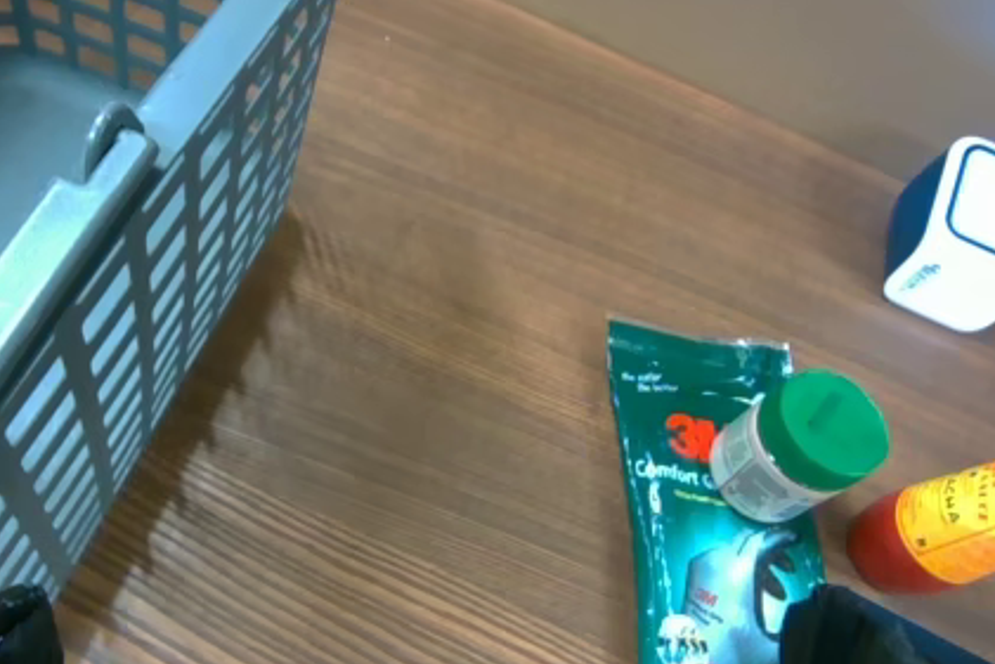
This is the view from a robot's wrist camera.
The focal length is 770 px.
Question: State the distance between the gripper fingertips and the bottle @ (963, 523). Use inches.
Answer: 17.0 in.

